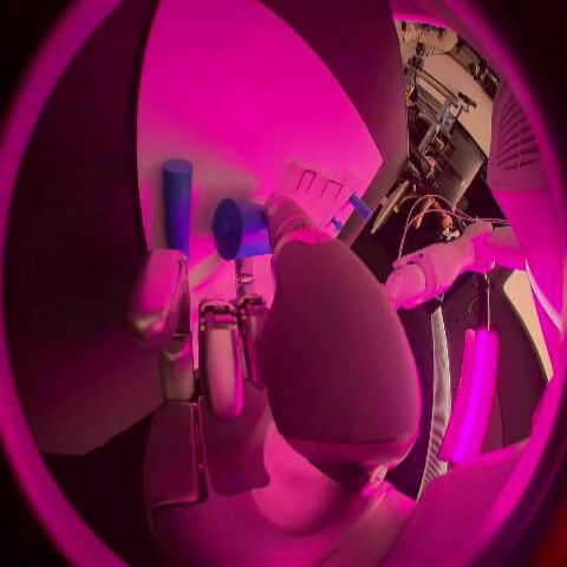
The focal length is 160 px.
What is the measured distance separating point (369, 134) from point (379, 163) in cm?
13.7

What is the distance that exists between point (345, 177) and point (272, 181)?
13.5cm

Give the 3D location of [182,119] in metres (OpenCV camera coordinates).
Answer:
(-0.045, -0.060, 0.050)

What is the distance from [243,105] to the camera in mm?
65

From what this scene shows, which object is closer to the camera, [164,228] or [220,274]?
[164,228]

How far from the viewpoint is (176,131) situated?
0.052m

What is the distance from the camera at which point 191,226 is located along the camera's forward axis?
0.303 feet

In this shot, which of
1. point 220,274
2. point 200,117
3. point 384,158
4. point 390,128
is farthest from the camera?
point 384,158

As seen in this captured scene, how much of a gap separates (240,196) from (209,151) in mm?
38

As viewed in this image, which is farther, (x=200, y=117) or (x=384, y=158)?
(x=384, y=158)

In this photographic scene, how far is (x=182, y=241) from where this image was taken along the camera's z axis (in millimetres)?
79

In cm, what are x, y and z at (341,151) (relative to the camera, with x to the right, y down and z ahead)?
(7.0, -11.9, 15.0)

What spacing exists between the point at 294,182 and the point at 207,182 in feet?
0.239

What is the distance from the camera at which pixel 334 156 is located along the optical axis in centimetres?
14.9

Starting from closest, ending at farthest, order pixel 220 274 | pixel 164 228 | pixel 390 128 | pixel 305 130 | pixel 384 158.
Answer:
pixel 164 228, pixel 305 130, pixel 220 274, pixel 390 128, pixel 384 158

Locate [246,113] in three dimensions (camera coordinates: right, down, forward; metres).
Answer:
(-0.019, -0.075, 0.069)

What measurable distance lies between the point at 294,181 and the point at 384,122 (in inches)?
7.77

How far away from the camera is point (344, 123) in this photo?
0.396 feet

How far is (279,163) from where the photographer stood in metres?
0.110

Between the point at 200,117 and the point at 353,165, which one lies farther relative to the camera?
the point at 353,165

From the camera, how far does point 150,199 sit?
0.062m

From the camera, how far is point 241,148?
0.270 ft
